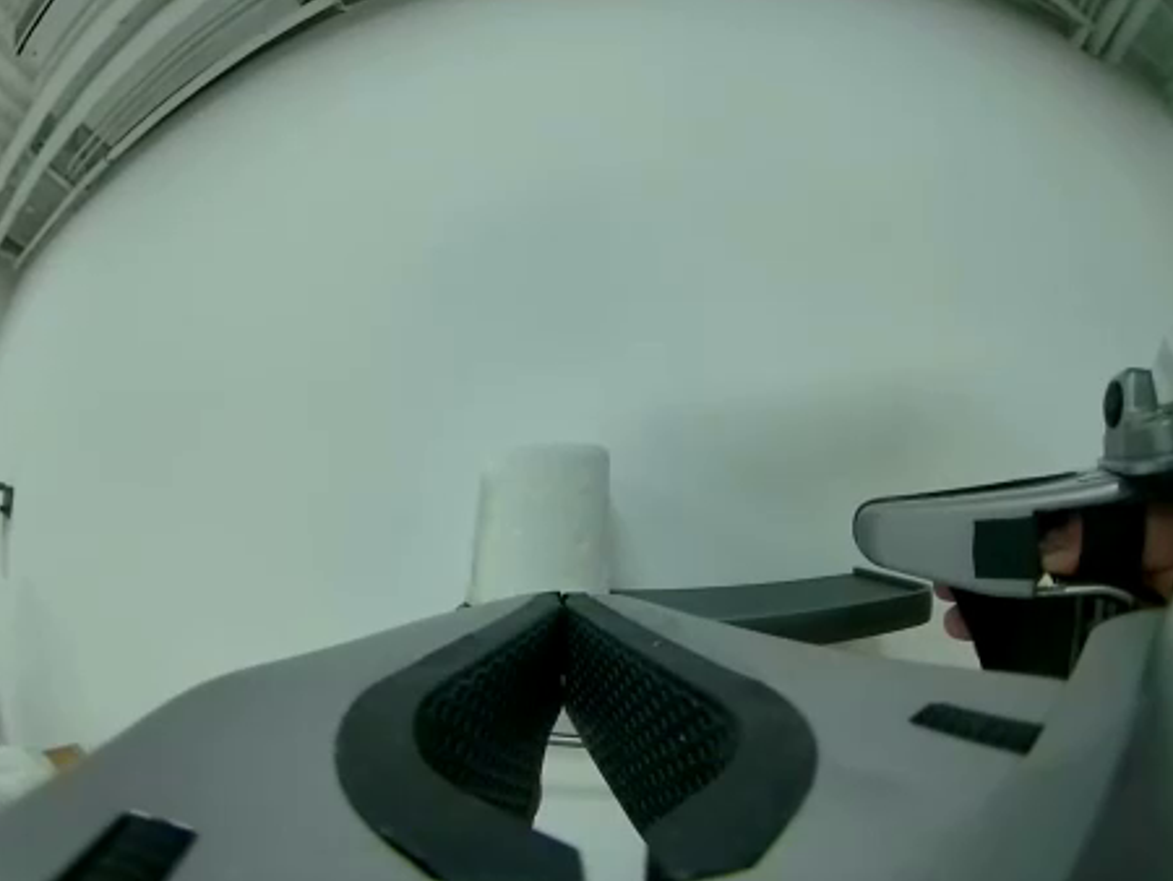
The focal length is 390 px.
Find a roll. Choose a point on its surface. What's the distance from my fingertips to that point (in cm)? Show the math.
Where the fingertips would meet: pixel (585, 584), depth ≈ 11.0 cm
Roll: pixel (540, 517), depth ≈ 21.6 cm
Ahead = object depth - fingertip depth = 21.6 - 11.0 = 10.6 cm
Right of the fingertips ≈ -1.8 cm
Down from the fingertips ≈ 1.1 cm
Total distance = √(ahead² + right² + down²) = √(10.6² + (-1.8)² + 1.1²) = 10.8 cm
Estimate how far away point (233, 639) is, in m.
0.34
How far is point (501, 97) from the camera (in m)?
0.53
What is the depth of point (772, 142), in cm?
39.9
